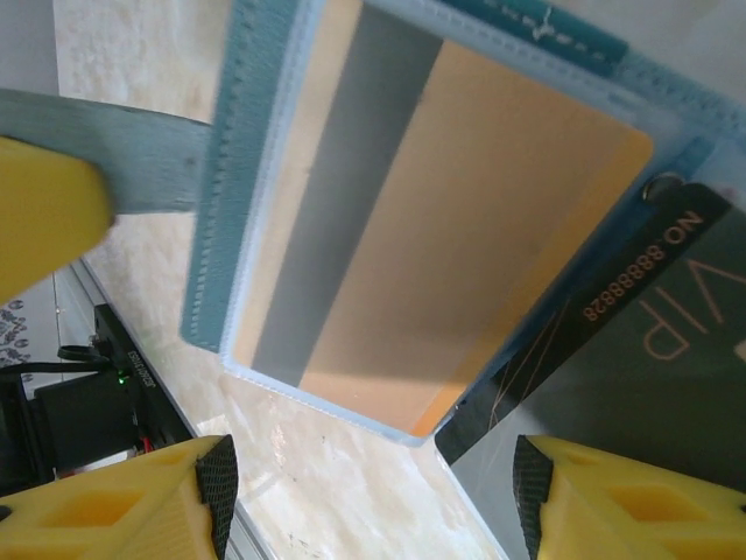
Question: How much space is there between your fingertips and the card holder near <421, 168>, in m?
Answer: 0.058

